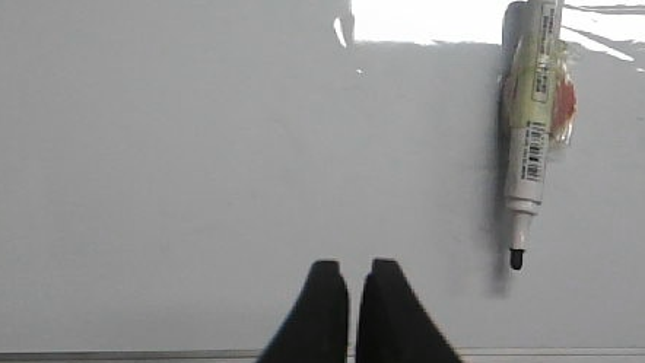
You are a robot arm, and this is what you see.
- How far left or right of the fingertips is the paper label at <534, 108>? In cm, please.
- 7.4 centimeters to the right
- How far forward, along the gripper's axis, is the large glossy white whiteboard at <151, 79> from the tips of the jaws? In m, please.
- approx. 0.194 meters
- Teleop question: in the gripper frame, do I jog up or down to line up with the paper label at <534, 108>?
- down
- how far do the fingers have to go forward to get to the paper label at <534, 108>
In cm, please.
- approx. 17.0 centimeters
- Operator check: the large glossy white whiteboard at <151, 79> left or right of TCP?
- left
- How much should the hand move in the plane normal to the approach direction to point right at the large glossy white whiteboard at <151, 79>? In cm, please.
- 8.4 centimeters to the left, then 2.4 centimeters down
